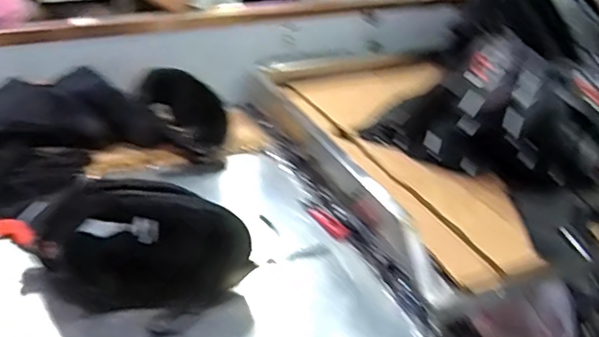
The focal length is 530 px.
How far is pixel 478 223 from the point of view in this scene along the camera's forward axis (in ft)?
2.287

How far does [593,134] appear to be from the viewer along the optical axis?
748 mm

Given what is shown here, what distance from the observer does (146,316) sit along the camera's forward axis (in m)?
0.575

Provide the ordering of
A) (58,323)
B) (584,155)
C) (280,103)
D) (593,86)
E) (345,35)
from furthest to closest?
(345,35) → (280,103) → (593,86) → (584,155) → (58,323)

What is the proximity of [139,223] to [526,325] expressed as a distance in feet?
2.472

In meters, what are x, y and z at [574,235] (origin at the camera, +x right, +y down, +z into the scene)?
(0.335, 0.081, 0.646)

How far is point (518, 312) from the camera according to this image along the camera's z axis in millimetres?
1013

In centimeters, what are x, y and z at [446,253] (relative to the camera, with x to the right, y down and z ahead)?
(17.8, 10.3, 64.3)

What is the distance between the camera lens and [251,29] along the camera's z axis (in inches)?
42.38

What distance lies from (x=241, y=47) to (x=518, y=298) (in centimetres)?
73.9

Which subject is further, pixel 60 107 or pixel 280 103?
pixel 280 103

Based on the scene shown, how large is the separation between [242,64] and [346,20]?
234mm

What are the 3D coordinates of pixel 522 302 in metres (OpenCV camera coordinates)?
(0.428, 0.257, 1.017)

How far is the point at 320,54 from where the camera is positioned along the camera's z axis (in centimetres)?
110.6

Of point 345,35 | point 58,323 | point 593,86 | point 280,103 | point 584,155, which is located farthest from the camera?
point 345,35

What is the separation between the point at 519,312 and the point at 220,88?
74.5 cm

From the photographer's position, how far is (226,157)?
2.825ft

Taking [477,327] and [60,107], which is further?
[477,327]

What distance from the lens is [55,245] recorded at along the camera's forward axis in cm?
54.8

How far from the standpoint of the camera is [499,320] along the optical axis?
1.029 metres

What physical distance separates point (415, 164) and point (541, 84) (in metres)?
0.218

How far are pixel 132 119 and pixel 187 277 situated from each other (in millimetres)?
350
